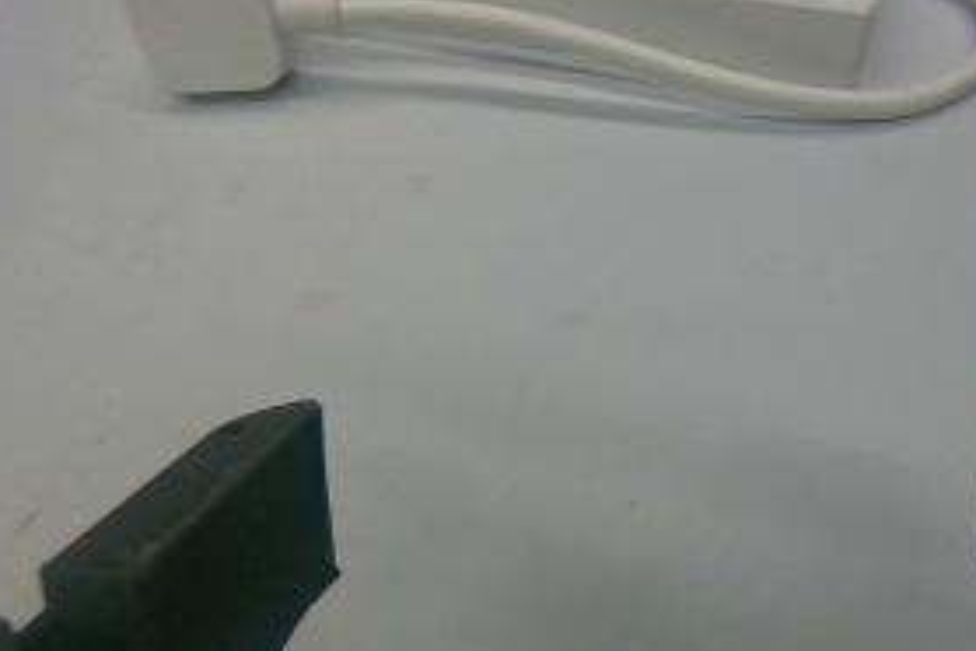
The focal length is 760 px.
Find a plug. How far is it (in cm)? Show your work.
Position in the image: (204, 33)
Edges: (138, 33), (278, 33)
Size in pixels = 278 - 138 = 140 px
True size ≈ 3.6 cm
Depth = focal length * true size / size in pixels = 760 * 3.6 / 140 = 19.5 cm
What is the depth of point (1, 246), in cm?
18.4
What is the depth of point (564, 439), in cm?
15.5
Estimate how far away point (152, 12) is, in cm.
19.5
